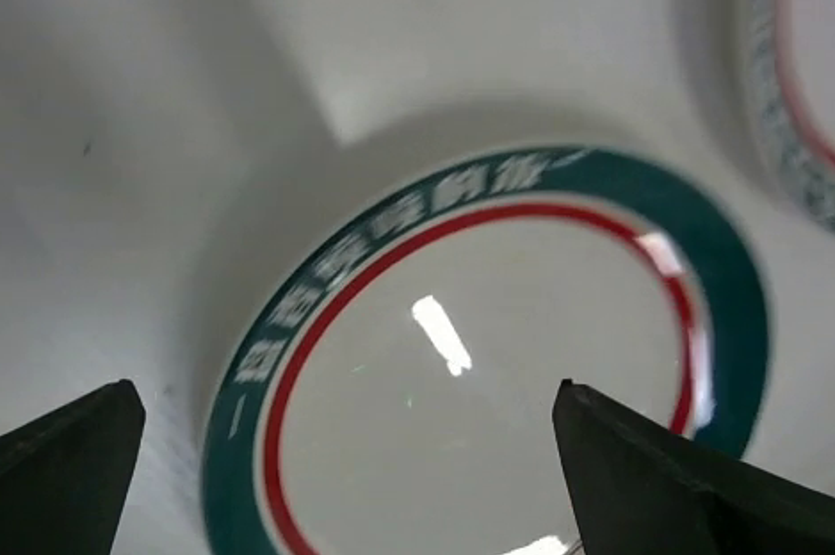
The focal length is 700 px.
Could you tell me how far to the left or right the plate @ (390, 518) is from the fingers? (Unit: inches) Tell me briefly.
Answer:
Close to 0.5 inches to the right.
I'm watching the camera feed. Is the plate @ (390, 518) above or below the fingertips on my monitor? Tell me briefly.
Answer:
The plate @ (390, 518) appears below the fingertips in the image.
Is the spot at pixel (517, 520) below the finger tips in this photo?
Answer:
Yes.
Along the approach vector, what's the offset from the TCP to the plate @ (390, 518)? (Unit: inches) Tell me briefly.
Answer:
0.7 inches from the fingertips.
